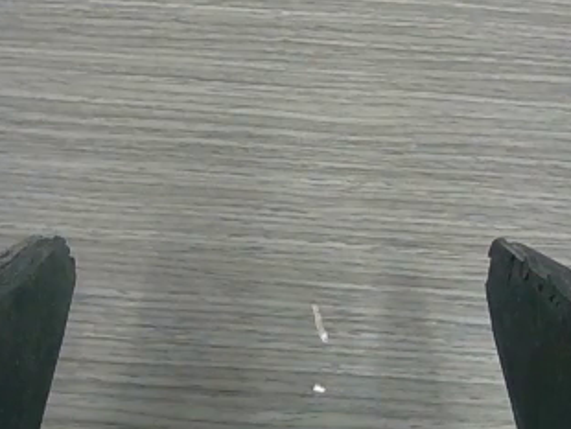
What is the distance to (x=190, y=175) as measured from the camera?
0.711ft

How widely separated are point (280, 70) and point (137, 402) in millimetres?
110

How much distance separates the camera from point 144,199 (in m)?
0.21

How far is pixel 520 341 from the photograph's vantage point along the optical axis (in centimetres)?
13.2

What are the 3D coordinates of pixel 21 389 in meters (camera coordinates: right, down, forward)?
(-0.045, 0.030, 0.125)

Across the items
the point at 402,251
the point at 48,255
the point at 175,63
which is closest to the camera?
the point at 48,255

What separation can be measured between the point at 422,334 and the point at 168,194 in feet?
0.27

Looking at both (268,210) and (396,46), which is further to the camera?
(396,46)

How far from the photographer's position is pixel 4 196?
8.36 inches

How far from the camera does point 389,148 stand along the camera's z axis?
22.2cm

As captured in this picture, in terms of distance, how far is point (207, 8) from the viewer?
0.24 metres

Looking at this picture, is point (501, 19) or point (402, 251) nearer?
point (402, 251)

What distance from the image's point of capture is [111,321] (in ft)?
0.66

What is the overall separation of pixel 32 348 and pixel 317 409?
0.09 m

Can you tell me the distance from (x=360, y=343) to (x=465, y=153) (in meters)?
0.07

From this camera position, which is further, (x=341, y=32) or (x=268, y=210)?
(x=341, y=32)

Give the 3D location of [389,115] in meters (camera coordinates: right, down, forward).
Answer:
(0.033, -0.031, 0.227)

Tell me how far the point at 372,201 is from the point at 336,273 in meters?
0.03

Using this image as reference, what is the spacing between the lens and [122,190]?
0.703ft

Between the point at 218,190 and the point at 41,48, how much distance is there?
77 mm

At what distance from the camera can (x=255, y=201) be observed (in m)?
0.21

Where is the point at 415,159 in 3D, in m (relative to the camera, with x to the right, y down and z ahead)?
(0.040, -0.017, 0.221)

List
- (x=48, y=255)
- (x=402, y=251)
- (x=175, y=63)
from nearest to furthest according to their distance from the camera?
(x=48, y=255), (x=402, y=251), (x=175, y=63)
